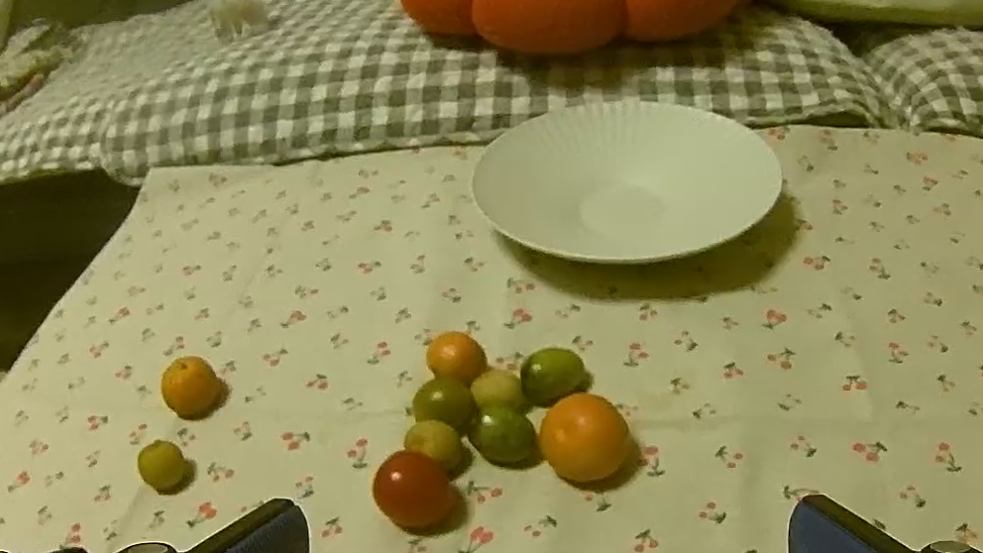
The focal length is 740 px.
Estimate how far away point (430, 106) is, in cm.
60.7
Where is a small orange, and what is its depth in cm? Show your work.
Location: (458, 354)
Endpoints: (428, 347), (486, 365)
Size in the image = √((486 - 428)² + (365 - 347)²) = 61 px
Real size ≈ 3.2 cm
Depth = focal length · real size / size in the image = 740 · 3.2 / 61 = 38.8 cm
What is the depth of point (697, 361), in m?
0.399
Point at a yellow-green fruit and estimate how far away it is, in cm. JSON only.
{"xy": [165, 471], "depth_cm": 35.6}
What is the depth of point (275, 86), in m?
0.628
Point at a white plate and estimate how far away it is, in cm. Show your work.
Location: (634, 179)
Endpoints: (472, 186), (782, 176)
Size in the image = √((782 - 472)² + (186 - 176)²) = 310 px
Real size ≈ 20.9 cm
Depth = focal length · real size / size in the image = 740 · 20.9 / 310 = 49.9 cm
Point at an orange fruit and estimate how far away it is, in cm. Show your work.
Location: (585, 439)
Endpoints: (555, 404), (613, 472)
Size in the image = √((613 - 555)² + (472 - 404)²) = 89 px
Real size ≈ 4.2 cm
Depth = focal length · real size / size in the image = 740 · 4.2 / 89 = 34.9 cm
